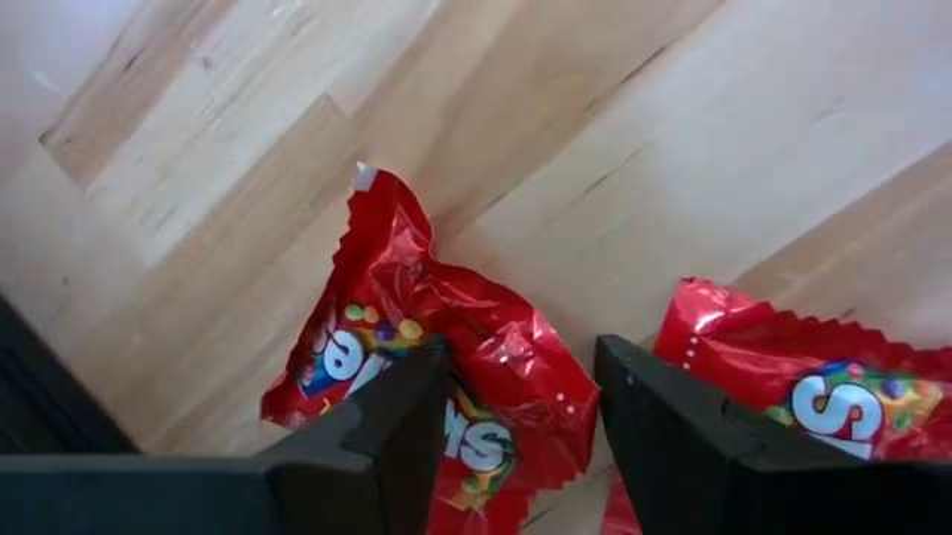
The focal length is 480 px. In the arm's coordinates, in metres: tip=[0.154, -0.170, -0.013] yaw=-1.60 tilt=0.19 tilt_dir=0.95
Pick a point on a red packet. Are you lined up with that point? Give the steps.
Red packet: pixel (499, 357)
Going straight down, the gripper lands at: (524, 356)
Offset right in the picture ≈ -0.004 m
Offset up in the picture ≈ 0.005 m
Picture right, in the arm's axes = (cos(yaw), sin(yaw)) = (cos(-1.60), sin(-1.60)) = (-0.029, -1.000)
Picture up, in the arm's axes = (-sin(yaw), cos(yaw)) = (1.000, -0.029)
Move = offset right × picture right + offset up × picture up = -0.004 × (-0.029, -1.000) + 0.005 × (1.000, -0.029) = (0.005, 0.004) m
Goal = tip + move = (0.154, -0.170) + (0.005, 0.004) = (0.159, -0.166) m
Distance to move = √(0.005² + 0.004²) = 0.006 m
Lined up (within 0.02 m)? 0.006 < 0.02, so yes
